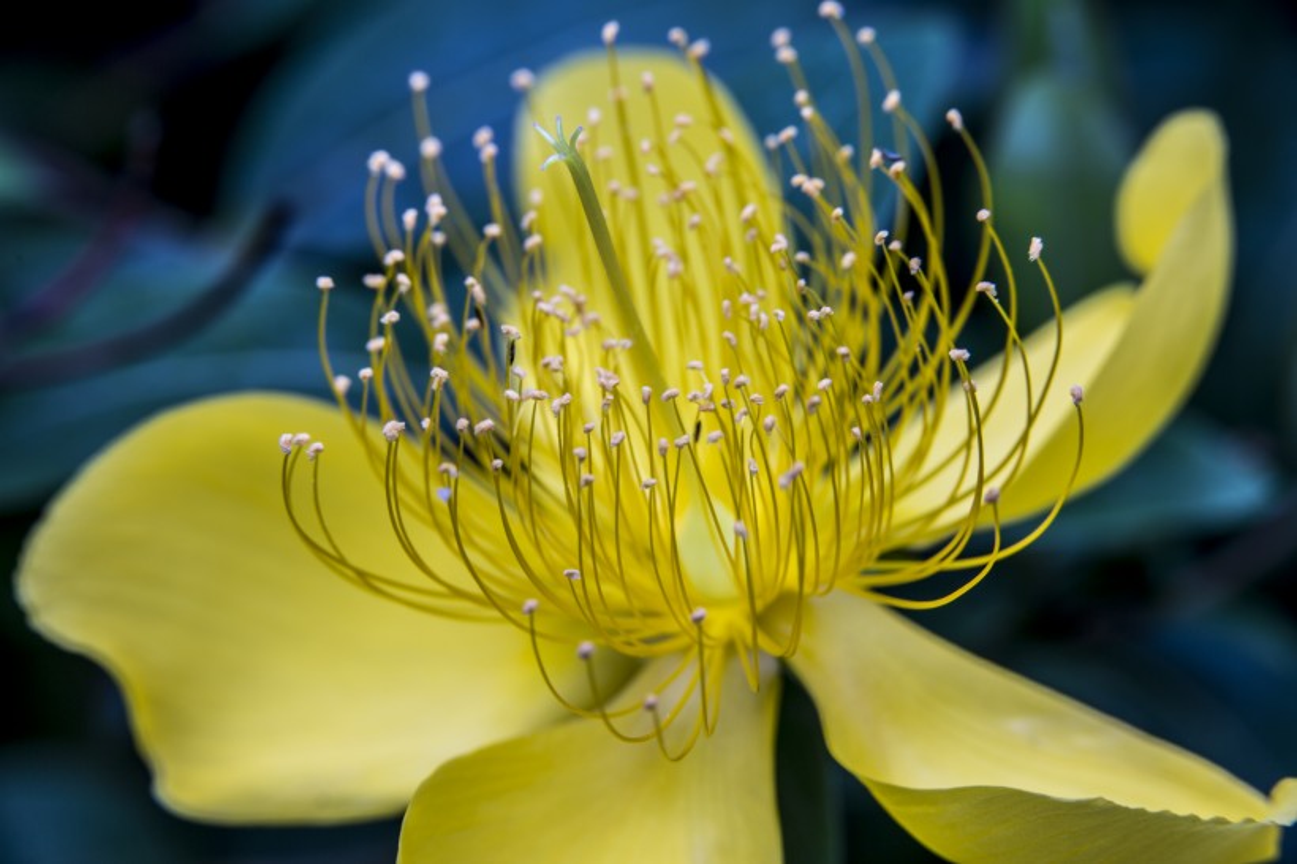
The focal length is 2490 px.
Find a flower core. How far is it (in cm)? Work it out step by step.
Position in the image: (679, 383)
Opposite edges: (287, 478), (1052, 288)
Size in the image = sqrt((1052 - 287)^2 + (478 - 288)^2) = 788 px
Real size ≈ 3.9 cm
Distance = focal length * real size / size in the image = 2490 * 3.9 / 788 = 12.3 cm
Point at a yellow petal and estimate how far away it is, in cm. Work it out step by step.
Position in the image: (264, 624)
Opposite edges: (75, 481), (449, 757)
Size in the image = sqrt((449 - 75)^2 + (757 - 481)^2) = 465 px
Real size ≈ 2.3 cm
Distance = focal length * real size / size in the image = 2490 * 2.3 / 465 = 12.3 cm
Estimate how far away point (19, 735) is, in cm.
14.4
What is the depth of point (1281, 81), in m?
0.158
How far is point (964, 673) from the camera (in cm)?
11.8
